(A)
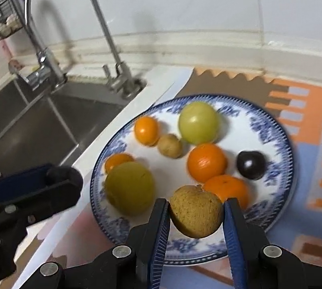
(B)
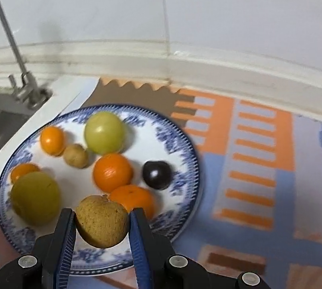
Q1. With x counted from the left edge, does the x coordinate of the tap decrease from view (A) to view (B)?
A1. yes

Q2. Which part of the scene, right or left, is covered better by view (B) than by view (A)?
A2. right

